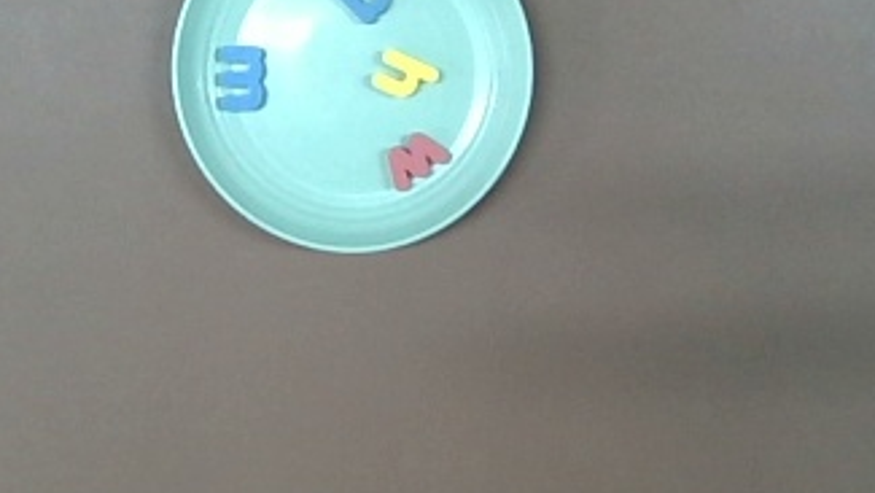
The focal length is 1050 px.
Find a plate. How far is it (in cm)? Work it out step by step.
Position in the image: (351, 41)
Endpoints: (173, 70), (531, 70)
Apparent span = 531 - 173 = 358 px
Real span ~ 19.8 cm
Depth = focal length * real span / apparent span = 1050 * 19.8 / 358 = 58.1 cm
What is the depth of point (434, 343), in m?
0.624
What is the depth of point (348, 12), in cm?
58.7
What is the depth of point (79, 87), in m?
0.602
